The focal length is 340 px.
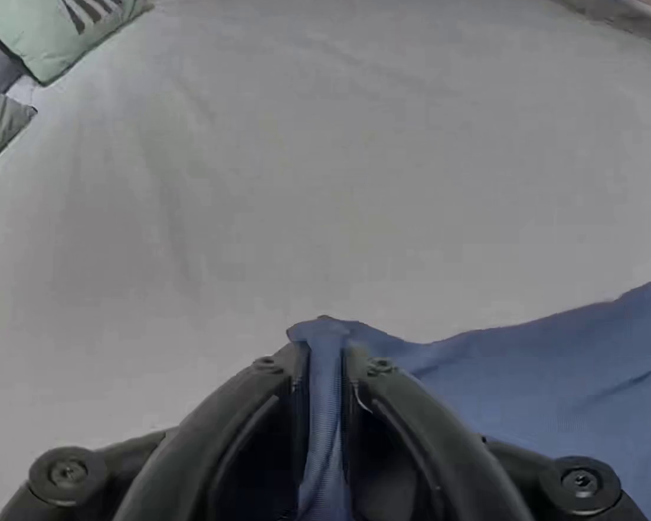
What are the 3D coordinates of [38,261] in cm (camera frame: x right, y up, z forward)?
(-21.8, -1.1, 19.6)

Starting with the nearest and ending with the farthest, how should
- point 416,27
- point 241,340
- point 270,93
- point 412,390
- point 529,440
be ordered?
1. point 412,390
2. point 529,440
3. point 241,340
4. point 270,93
5. point 416,27

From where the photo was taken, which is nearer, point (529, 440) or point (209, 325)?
point (529, 440)

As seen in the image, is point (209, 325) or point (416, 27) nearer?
point (209, 325)

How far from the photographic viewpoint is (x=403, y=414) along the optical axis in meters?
0.074

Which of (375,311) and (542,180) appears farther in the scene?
(542,180)

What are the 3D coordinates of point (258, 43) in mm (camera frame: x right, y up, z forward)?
(-92, 287, 378)

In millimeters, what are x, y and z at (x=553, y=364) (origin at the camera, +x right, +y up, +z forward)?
(110, -56, 136)

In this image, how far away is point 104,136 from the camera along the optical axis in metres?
0.279

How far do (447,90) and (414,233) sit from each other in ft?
0.608

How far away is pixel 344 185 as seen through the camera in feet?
0.721

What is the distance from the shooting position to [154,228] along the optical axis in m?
0.209

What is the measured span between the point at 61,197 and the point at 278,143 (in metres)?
0.202

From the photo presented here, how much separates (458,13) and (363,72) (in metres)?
0.323

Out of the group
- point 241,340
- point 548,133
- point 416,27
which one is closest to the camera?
point 241,340

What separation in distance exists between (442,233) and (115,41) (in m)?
0.705

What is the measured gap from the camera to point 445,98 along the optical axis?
0.276 m

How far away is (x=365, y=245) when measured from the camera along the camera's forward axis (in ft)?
0.634

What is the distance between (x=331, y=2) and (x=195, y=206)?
0.516 meters

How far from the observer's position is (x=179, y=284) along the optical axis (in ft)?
0.606

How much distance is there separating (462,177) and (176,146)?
23.2 cm

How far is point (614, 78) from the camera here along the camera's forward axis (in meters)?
0.318

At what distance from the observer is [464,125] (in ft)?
0.827
